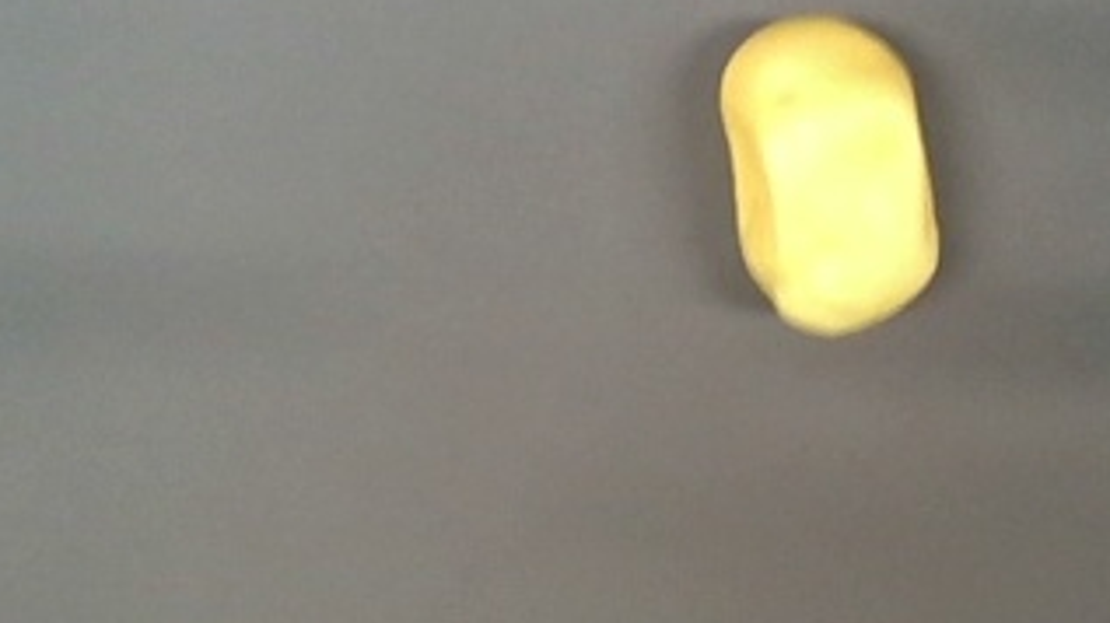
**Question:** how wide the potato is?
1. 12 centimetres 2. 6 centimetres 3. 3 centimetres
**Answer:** 2. 6 centimetres

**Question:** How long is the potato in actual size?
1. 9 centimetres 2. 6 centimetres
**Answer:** 1. 9 centimetres

